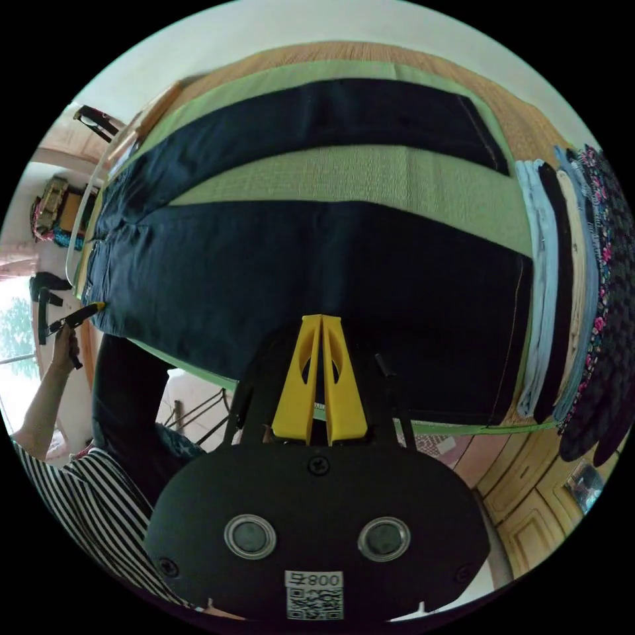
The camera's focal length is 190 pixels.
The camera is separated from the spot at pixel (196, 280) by 8.1 inches.
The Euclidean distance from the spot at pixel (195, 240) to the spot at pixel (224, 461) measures 10.3 inches.
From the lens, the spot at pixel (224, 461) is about 1.7 inches away.
